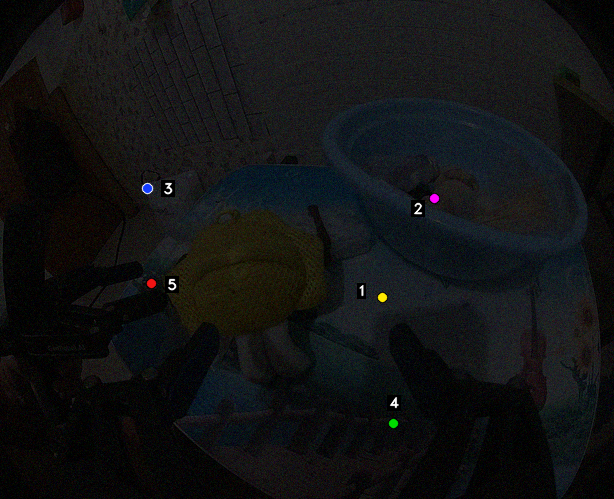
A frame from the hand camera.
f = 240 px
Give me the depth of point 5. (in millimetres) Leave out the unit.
258
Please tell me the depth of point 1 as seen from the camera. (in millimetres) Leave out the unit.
182
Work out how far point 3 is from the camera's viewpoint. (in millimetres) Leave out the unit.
1006
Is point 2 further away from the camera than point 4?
Yes.
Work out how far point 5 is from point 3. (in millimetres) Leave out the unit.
1058
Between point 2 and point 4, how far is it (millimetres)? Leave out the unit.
177
